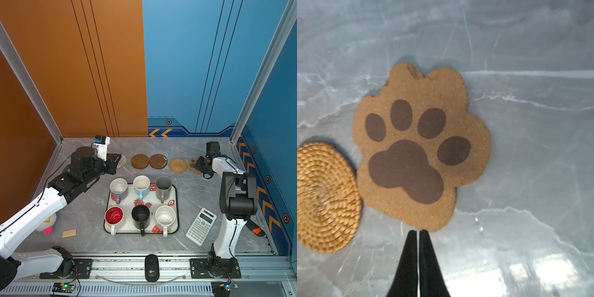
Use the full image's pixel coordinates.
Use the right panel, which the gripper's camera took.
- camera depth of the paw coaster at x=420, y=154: 13cm
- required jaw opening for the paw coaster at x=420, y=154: 12cm
